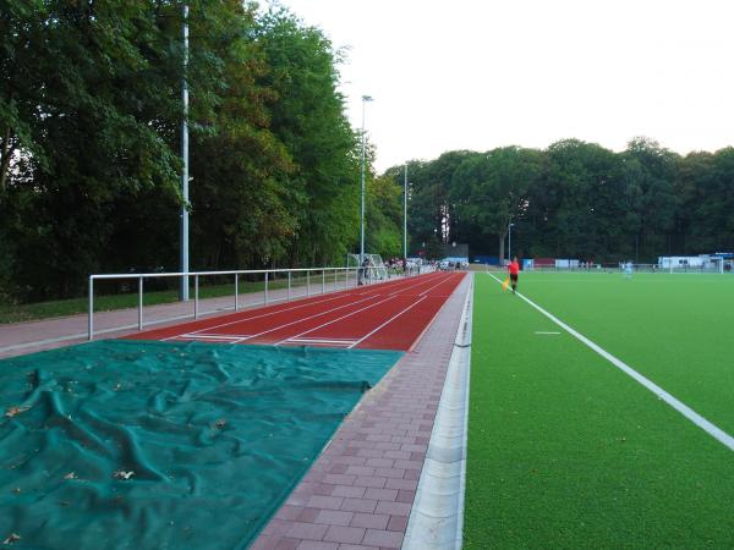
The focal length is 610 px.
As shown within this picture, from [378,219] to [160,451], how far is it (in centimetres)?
5759

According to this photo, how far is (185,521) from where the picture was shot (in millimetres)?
3293

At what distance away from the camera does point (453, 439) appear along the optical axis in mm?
4906

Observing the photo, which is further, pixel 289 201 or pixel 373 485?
pixel 289 201

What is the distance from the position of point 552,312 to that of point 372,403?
1168 cm

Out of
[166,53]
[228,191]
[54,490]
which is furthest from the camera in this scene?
[228,191]

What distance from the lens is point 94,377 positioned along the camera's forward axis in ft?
22.8

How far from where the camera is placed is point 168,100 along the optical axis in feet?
49.6

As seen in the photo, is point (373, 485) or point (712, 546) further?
point (373, 485)

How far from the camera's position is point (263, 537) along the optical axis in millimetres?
3145

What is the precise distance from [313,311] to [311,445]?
11.5 m

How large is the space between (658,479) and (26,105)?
15219mm

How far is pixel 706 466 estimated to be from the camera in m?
4.16

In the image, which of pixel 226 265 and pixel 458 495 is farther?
pixel 226 265

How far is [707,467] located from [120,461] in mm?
4034

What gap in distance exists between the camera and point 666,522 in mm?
3289

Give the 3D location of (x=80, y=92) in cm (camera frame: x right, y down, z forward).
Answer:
(-604, -385, 1273)

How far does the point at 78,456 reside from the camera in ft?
13.9

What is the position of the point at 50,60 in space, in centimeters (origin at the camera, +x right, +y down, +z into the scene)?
(-651, -442, 1245)

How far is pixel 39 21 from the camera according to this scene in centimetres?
1230

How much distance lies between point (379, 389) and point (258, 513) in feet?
10.9

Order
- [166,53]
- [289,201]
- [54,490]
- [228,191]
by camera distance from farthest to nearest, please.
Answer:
[289,201] → [228,191] → [166,53] → [54,490]

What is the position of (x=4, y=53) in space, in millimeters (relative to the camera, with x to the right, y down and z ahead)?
(-7703, -4715, 12852)
